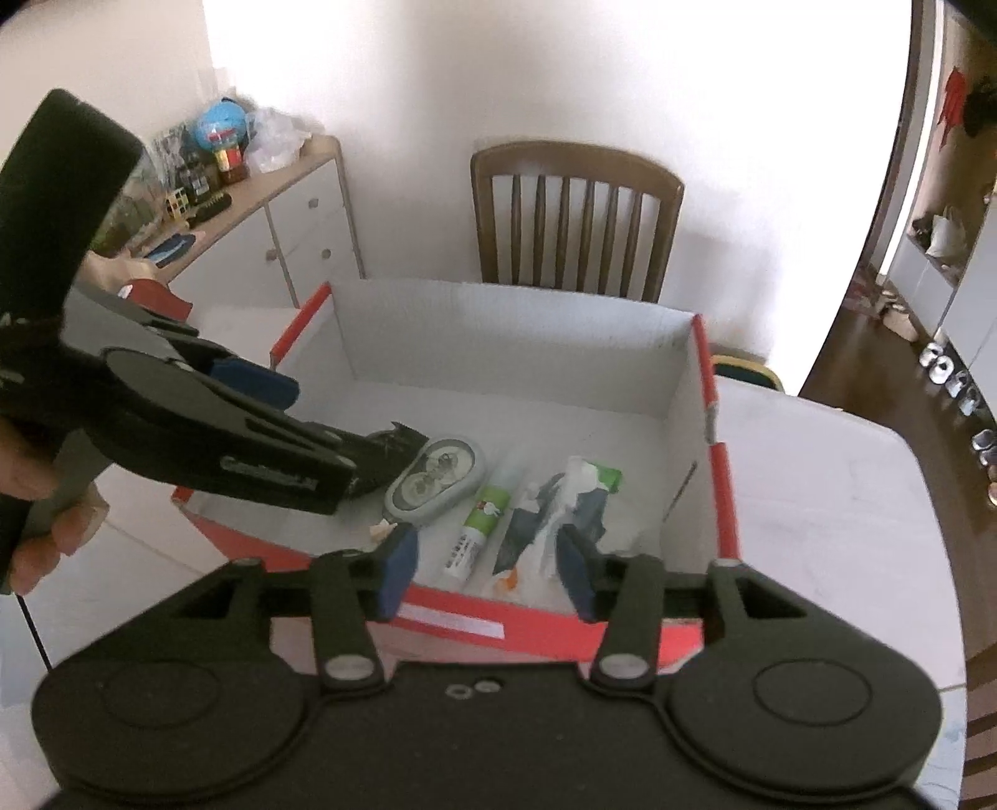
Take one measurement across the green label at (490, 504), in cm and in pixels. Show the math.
Actual span ≈ 3.2 cm
Opposite edges: (478, 530), (499, 487)
Span in the image = √((499 - 478)² + (530 - 487)²) = 48 px
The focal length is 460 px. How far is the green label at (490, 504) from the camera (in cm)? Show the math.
Depth = focal length · actual span / span in the image = 460 · 3.2 / 48 = 30.7 cm
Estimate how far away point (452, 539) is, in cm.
30.0
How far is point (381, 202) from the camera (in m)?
1.031
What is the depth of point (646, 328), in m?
0.302
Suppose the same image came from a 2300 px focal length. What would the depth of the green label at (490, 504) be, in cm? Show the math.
Depth = focal length · actual span / span in the image = 2300 · 3.2 / 48 = 153.3 cm
